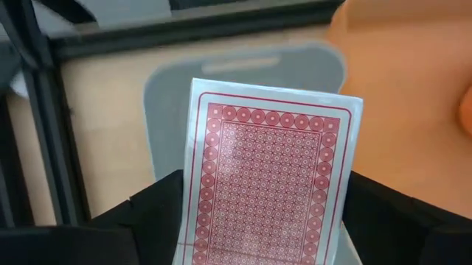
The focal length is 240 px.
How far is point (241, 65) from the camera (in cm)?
19.0
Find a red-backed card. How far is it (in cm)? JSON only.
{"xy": [273, 135], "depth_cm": 8.9}
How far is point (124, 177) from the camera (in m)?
0.238
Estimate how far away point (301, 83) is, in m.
0.198
